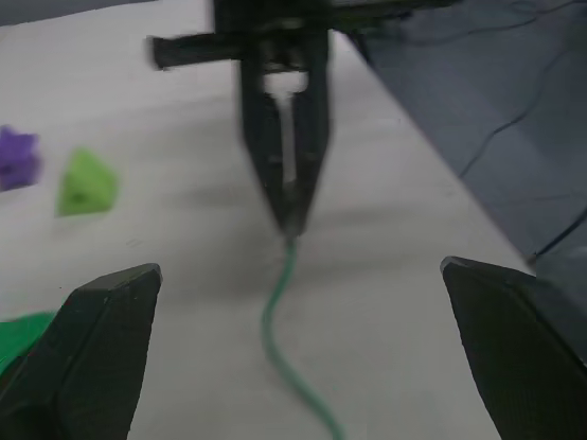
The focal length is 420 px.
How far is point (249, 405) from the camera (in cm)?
15.2
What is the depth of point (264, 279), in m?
0.192
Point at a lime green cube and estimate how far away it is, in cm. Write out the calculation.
Location: (88, 183)
Endpoints: (87, 148), (87, 214)
Span in the image = 214 - 148 = 66 px
Real span: about 4.0 cm
Depth = focal length * real span / span in the image = 420 * 4.0 / 66 = 25.5 cm
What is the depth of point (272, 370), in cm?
16.1
